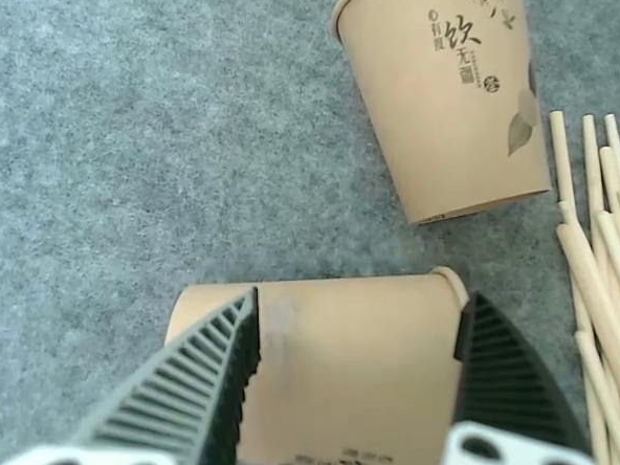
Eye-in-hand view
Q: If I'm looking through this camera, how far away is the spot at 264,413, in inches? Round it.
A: It's about 5in away.
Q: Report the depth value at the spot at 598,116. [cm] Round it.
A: I'd say 23cm.
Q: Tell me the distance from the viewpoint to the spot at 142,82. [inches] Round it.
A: The depth is 8in.
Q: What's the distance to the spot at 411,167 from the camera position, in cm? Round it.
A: Its depth is about 17cm.
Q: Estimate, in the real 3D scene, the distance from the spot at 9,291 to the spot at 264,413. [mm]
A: About 116mm, straight-line.
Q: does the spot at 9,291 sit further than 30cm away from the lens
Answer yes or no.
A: no
